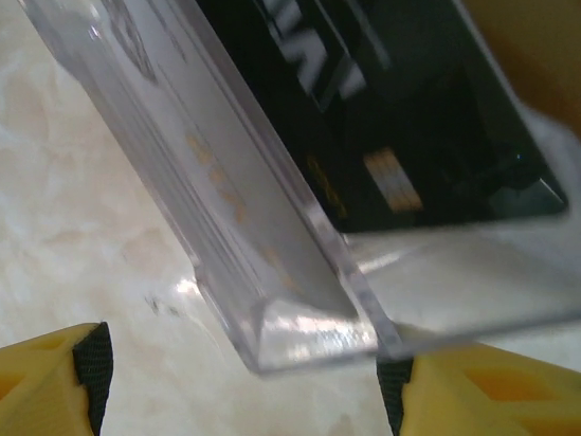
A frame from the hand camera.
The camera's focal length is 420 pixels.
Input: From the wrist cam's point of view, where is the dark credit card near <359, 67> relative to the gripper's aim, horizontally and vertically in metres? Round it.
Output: Just 0.02 m right and 0.06 m up.
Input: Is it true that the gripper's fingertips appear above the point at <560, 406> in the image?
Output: Yes.
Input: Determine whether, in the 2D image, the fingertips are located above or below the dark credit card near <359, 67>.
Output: The fingertips appear below the dark credit card near <359, 67> in the 2D image.
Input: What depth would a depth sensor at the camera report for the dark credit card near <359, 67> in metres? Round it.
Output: Roughly 0.06 m from the viewpoint.
